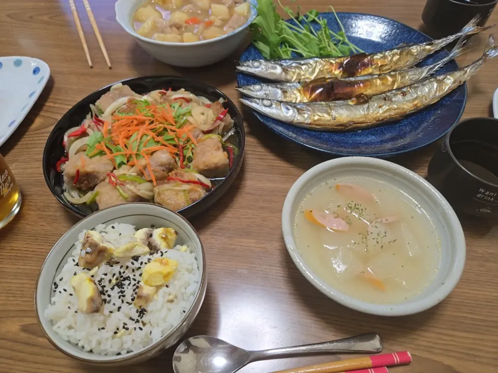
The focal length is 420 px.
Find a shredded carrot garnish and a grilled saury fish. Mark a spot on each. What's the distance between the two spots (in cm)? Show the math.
Shredded carrot garnish: pixel (143, 134), depth ≈ 43.4 cm
Grilled saury fish: pixel (351, 62), depth ≈ 51.1 cm
Offset in the image plane ≈ 25.5 cm
Depth offset = 51.1 − 43.4 = 7.7 cm
Distance = √(offset in the image plane² + depth offset²) = √(25.5² + 7.7²) = 26.6 cm
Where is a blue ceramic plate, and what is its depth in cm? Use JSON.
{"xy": [386, 132], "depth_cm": 45.0}
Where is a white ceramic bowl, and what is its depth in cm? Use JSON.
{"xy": [415, 192], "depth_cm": 36.8}
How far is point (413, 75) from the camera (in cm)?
50.7
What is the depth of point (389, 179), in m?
0.379
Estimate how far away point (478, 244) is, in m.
0.385
